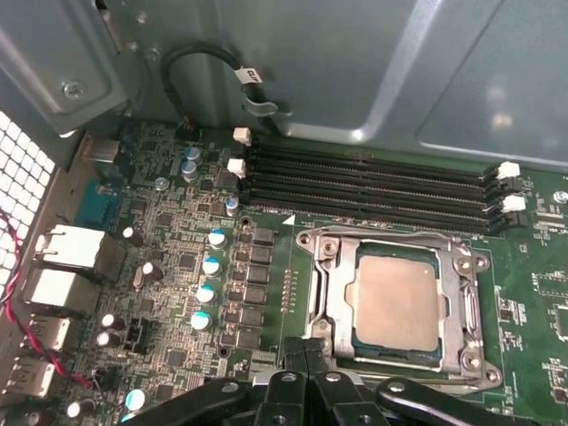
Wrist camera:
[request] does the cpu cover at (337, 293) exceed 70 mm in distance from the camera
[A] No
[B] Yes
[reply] B
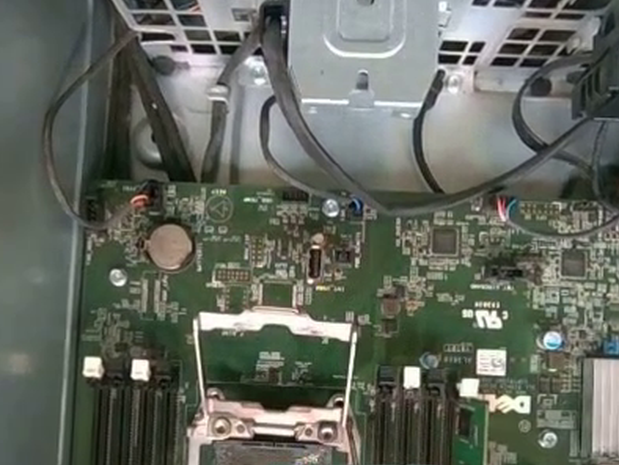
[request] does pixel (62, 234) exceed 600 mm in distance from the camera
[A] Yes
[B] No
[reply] B
